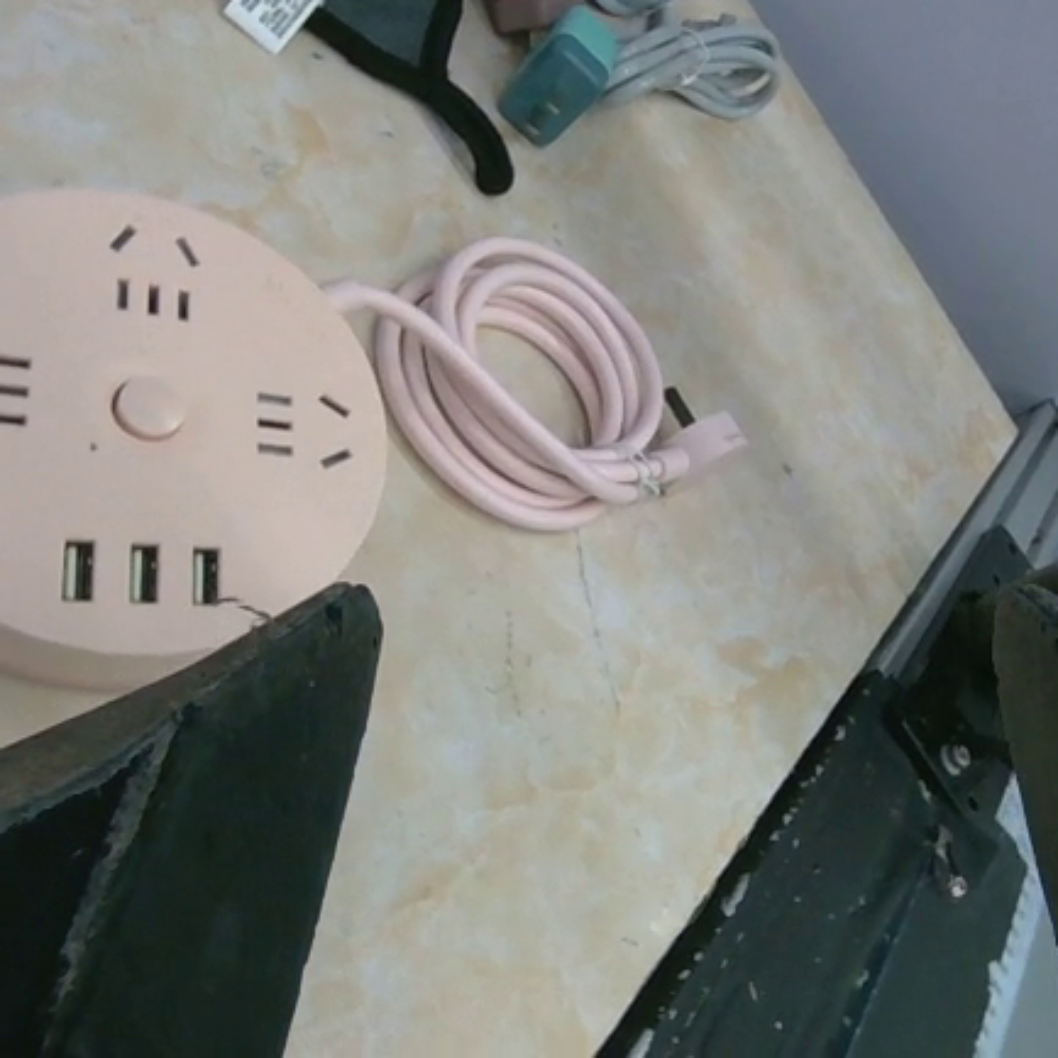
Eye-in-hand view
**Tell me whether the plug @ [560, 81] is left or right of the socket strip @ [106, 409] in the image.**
Right

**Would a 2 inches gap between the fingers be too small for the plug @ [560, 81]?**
No

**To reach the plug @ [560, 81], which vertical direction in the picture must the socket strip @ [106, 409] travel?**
Up

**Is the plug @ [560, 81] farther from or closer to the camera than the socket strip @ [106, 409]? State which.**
Farther

